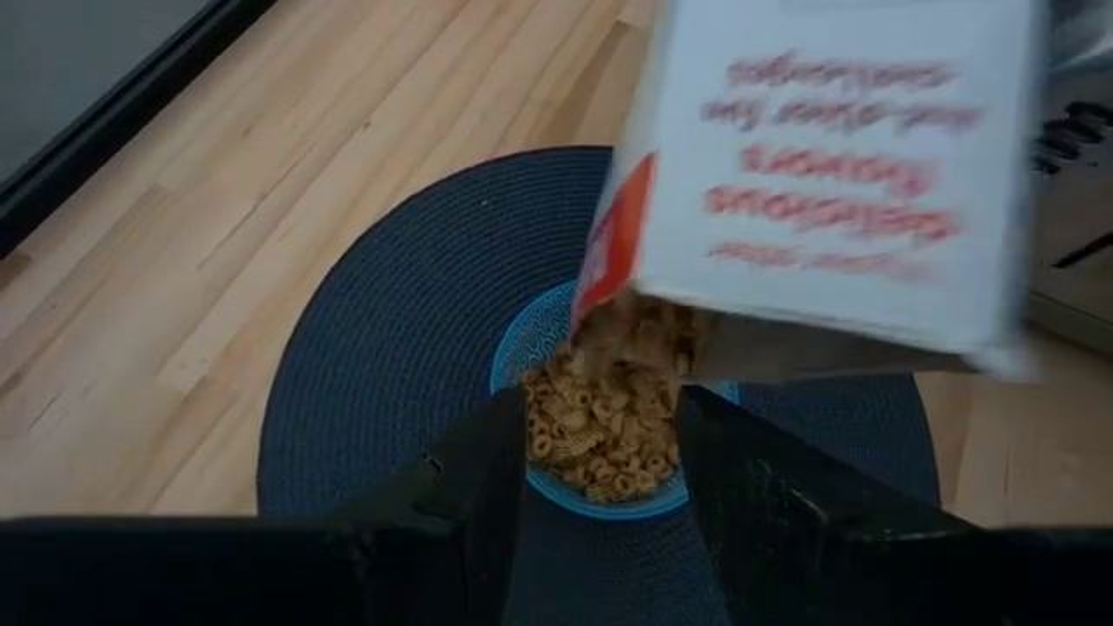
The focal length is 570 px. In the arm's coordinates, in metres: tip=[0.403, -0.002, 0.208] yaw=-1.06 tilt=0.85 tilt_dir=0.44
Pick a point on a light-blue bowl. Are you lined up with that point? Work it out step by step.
Light-blue bowl: at (539, 327)
Going straight down, the gripper lands at: (548, 545)
Error right in the image ~ -0.008 m
Error up in the image ~ 0.098 m
Image right, in the arm's axes = (cos(yaw), sin(yaw)) = (cos(-1.06), sin(-1.06)) = (0.489, -0.872)
Image up, in the arm's axes = (-sin(yaw), cos(yaw)) = (0.872, 0.489)
Move = error right * image right + error up * image up = -0.008 * (0.489, -0.872) + 0.098 * (0.872, 0.489) = (0.082, 0.055) m
New position = tip + move = (0.403, -0.002) + (0.082, 0.055) = (0.485, 0.053) m
Length of the move = sqrt(0.082**2 + 0.055**2) = 0.099 m
Lined up (within 0.02 m)? 0.099 >= 0.02, so no
